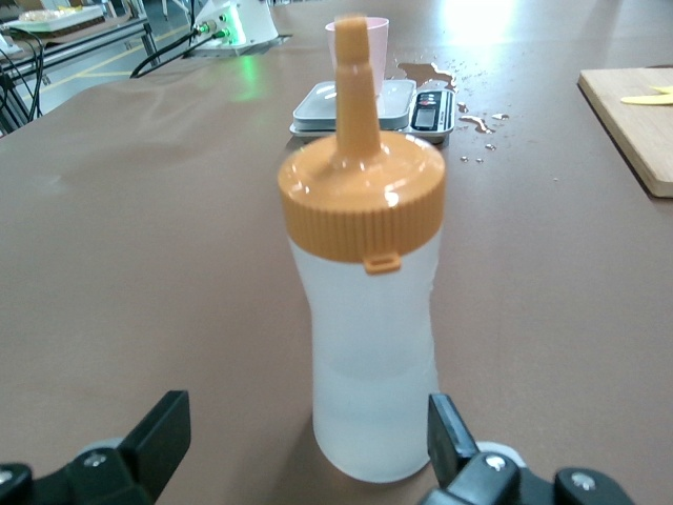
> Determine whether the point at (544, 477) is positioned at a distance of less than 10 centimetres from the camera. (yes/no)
no
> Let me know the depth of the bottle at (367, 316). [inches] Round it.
That's 5 inches.
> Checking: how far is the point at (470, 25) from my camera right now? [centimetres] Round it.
Its depth is about 97 centimetres.
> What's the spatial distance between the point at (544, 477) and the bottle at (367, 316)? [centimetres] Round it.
Around 14 centimetres, point to point.
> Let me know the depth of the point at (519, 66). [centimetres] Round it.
69 centimetres or so.
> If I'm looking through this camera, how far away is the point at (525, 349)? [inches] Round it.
10 inches or so.
